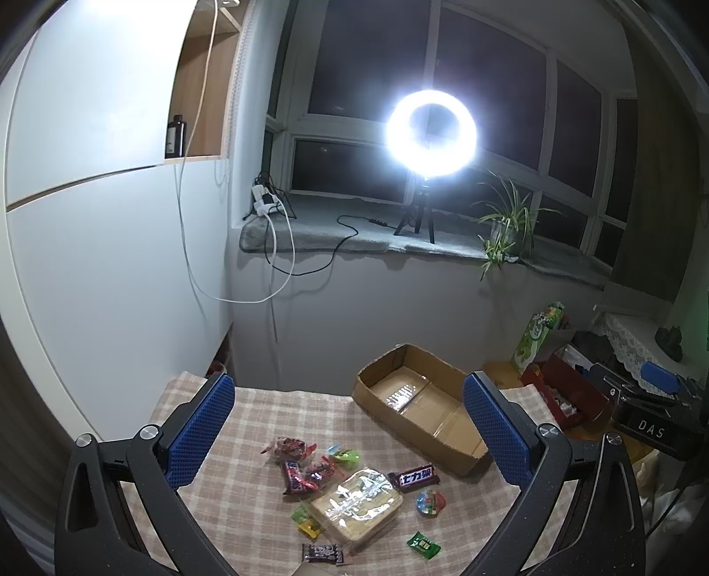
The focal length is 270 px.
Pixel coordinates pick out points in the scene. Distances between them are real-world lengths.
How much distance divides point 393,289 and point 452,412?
0.440 m

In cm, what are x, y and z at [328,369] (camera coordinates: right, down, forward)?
(-7.7, 27.2, 95.9)

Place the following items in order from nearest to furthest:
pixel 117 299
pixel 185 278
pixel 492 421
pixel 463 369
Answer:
pixel 492 421
pixel 117 299
pixel 185 278
pixel 463 369

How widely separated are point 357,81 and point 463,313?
1.266m

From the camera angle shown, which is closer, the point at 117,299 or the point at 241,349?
the point at 117,299

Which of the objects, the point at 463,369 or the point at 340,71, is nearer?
the point at 463,369

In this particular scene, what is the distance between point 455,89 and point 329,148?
2.698 ft

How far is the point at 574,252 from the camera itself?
158.3 centimetres

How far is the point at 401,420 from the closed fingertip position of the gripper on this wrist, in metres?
0.319

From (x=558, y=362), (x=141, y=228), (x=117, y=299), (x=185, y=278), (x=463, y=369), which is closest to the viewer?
(x=117, y=299)

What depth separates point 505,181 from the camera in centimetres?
138.8

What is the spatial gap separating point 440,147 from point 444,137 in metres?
0.731

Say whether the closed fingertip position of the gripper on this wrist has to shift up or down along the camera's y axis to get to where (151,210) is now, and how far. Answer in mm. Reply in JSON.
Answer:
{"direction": "up", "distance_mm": 166}

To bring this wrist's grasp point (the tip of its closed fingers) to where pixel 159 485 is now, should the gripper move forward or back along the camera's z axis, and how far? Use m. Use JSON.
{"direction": "back", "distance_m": 0.088}

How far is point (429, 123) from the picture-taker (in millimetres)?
1225

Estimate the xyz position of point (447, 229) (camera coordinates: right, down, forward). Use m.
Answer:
(0.399, -0.262, 1.036)

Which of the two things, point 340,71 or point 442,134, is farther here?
point 442,134

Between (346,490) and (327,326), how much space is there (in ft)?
1.995

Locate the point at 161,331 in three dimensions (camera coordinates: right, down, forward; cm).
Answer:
(-34.0, 6.7, 40.8)

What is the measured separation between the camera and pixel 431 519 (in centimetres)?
27.6

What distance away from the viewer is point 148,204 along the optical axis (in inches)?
12.46

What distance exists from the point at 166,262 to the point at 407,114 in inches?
27.81

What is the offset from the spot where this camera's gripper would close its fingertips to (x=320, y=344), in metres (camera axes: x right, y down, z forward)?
(-0.097, 0.136, 0.778)

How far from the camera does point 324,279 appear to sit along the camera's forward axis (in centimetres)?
80.4

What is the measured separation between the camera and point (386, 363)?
20.83 inches

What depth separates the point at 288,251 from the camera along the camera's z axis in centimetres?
75.1

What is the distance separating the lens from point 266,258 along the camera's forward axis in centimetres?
76.4
